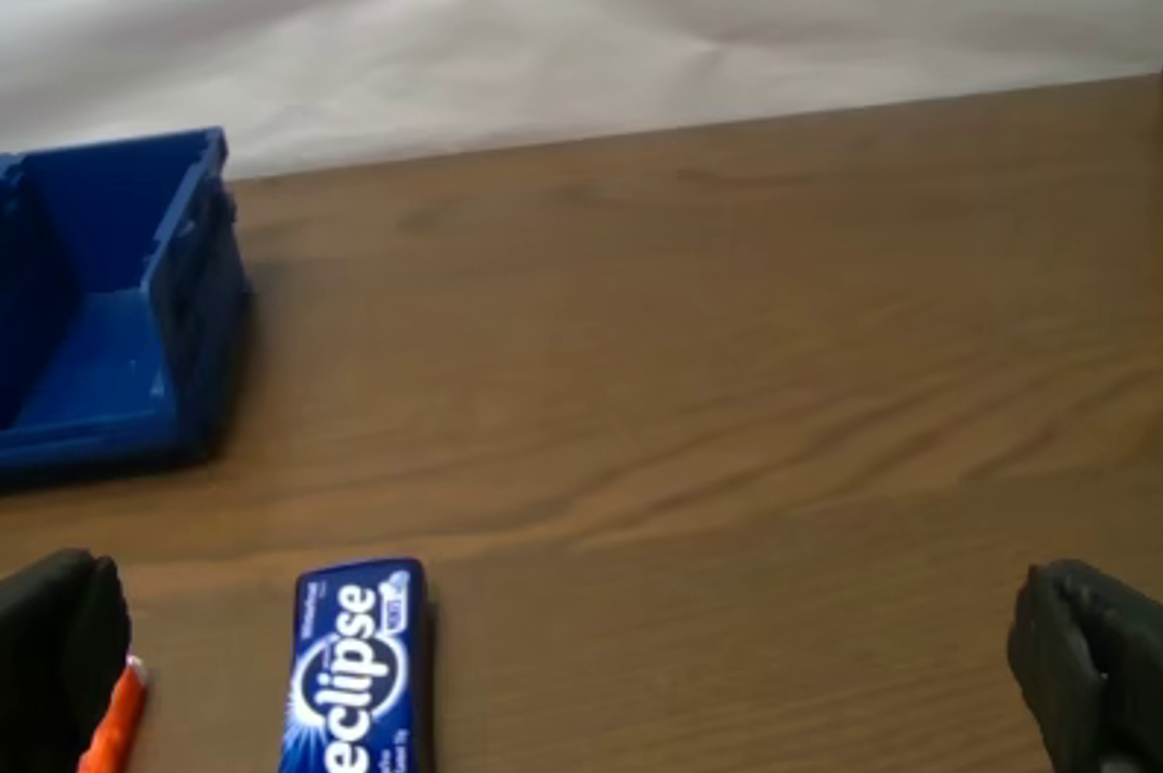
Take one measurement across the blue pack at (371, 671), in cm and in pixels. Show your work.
Actual size ≈ 3.8 cm
Edges: (291, 671), (429, 671)
Size in pixels = 429 - 291 = 138 px
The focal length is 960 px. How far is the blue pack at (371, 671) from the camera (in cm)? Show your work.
Depth = focal length · actual size / size in pixels = 960 · 3.8 / 138 = 26.4 cm
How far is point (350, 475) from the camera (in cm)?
36.5
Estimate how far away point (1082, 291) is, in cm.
44.0
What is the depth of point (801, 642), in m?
0.288
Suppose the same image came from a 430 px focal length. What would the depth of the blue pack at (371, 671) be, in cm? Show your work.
Depth = focal length · actual size / size in pixels = 430 · 3.8 / 138 = 11.8 cm
